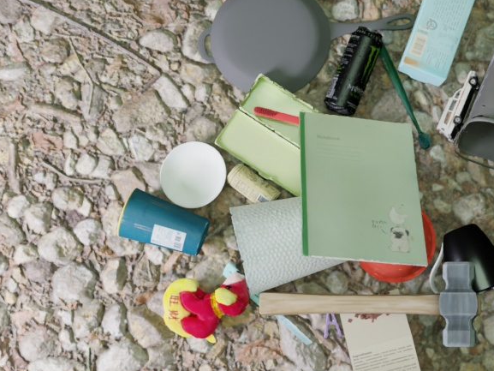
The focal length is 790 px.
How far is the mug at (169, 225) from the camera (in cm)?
118.9
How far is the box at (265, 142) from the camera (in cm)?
122.5
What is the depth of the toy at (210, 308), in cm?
117.8
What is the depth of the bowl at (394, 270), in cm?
120.6
